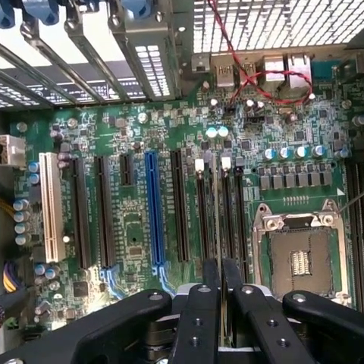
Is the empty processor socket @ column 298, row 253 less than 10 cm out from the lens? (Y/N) N
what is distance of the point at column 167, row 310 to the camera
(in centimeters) I'd say 10 cm.
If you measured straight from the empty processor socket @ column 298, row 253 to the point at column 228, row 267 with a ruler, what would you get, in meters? Best guess: 0.13 m.
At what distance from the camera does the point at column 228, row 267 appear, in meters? I'd estimate 0.14 m.
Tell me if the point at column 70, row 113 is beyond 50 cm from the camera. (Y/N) N
